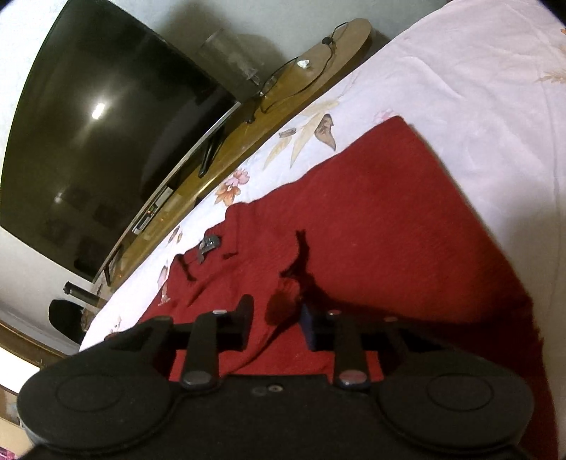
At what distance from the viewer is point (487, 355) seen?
80mm

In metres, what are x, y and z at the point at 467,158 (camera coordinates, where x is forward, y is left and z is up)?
(0.133, -0.124, 0.054)

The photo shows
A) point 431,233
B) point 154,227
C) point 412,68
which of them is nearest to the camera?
point 431,233

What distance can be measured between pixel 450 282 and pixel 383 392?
0.276 ft

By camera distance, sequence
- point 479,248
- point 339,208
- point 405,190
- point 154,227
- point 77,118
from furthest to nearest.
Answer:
point 154,227 → point 77,118 → point 339,208 → point 405,190 → point 479,248

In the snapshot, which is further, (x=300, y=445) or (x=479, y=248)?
(x=479, y=248)

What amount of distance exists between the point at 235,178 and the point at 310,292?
0.251 meters

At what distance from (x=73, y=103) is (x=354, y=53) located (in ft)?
2.879

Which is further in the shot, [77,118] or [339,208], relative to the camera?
[77,118]

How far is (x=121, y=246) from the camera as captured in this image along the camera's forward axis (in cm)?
108.3

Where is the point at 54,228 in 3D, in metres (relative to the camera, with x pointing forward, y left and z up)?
(0.896, 1.056, 0.059)

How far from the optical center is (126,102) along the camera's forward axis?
63.0 centimetres

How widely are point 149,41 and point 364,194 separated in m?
0.765

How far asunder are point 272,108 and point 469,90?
1.998ft

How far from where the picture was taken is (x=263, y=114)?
0.700 m

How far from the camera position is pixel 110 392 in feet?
0.143

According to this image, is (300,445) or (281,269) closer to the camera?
(300,445)

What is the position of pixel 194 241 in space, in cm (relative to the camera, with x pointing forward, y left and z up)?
(35.0, 11.6, 0.0)

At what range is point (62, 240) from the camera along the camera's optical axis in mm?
953

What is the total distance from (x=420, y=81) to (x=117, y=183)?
97.6cm

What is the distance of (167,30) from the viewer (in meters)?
0.674

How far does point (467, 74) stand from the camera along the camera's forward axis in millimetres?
156

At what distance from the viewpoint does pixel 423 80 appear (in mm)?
194
